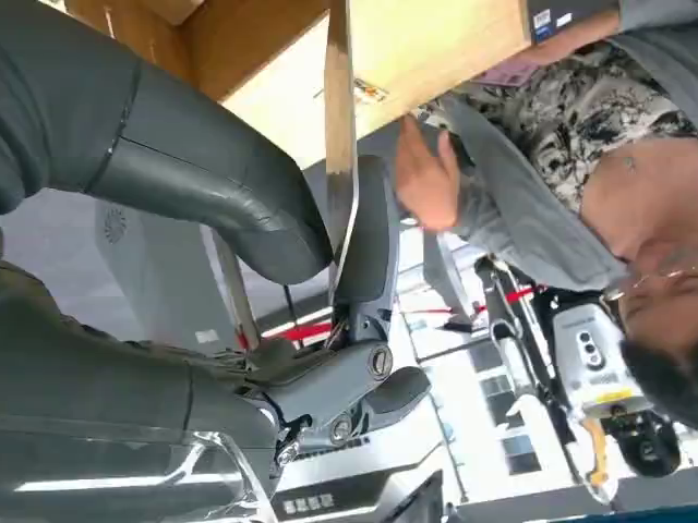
Q: which of the spot at <605, 117> and the spot at <588, 406> does the camera see from farther away
A: spot at <588, 406>
Q: What is the distance between the camera and the spot at <200, 304> in m? A rough figure will do. Just the number.
A: 1.19
Q: Let me know the depth of the spot at <447, 281>. I need it in m. A rough figure will do. Just the number.
A: 3.68
Q: What's the z-distance of the spot at <228, 55> from the camera in m? A rough figure will do. Just the number.
A: 0.24
Q: In this image, is the spot at <399, 455> over 9.5 m away from the camera?
A: no
